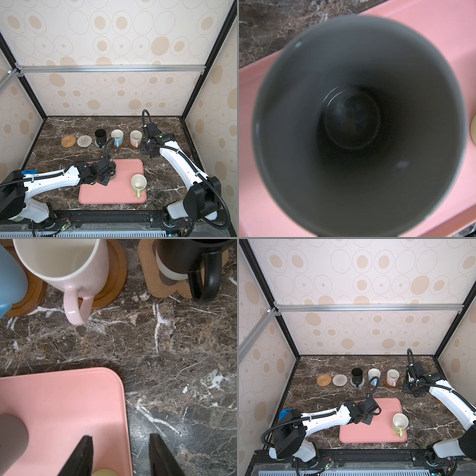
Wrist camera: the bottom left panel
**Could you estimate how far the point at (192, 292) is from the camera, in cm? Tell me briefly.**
Close to 18.4 cm.

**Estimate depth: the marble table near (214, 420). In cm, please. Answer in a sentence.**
It's 24.4 cm away.

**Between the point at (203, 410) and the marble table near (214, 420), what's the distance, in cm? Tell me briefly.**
2.2 cm

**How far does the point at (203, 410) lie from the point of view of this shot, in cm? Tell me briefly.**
Roughly 24.4 cm.

